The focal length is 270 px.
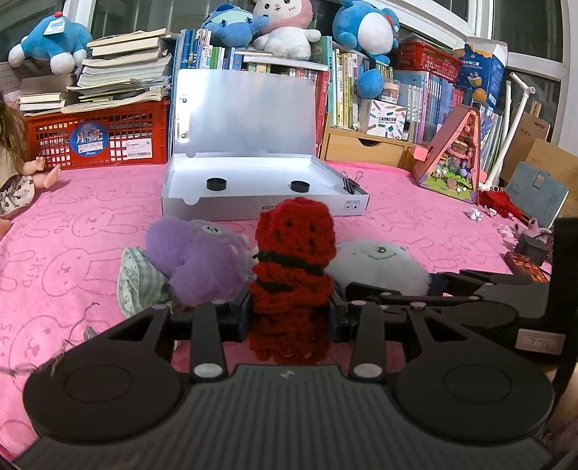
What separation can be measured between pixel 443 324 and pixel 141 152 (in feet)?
1.968

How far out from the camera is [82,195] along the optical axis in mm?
354

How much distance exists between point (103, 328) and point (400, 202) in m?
0.523

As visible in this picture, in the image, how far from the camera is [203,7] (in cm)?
60.9

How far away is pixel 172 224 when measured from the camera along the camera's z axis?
0.186m

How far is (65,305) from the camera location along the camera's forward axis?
174 millimetres

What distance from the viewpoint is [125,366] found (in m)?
0.054

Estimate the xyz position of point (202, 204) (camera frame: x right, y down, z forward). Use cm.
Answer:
(-10.6, -2.9, 32.1)

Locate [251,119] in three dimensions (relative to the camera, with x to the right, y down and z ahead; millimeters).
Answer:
(-81, -234, 549)

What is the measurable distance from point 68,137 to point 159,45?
287 millimetres

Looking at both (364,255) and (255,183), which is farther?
(255,183)

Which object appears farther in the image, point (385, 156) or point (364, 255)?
point (385, 156)

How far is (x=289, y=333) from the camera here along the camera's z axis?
0.122 m

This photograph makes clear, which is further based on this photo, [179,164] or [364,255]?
[179,164]

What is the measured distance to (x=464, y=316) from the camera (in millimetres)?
119

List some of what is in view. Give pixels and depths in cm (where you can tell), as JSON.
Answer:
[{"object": "pink playhouse", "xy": [455, 156], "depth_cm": 58.2}, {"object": "red crocheted toy", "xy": [293, 268], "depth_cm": 12.9}, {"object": "white box", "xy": [264, 208]}, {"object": "red crate", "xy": [98, 139], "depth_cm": 46.1}, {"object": "purple plush toy", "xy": [195, 260], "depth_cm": 17.3}]

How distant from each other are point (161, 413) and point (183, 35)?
61.4 cm

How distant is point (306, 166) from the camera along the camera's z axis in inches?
22.65
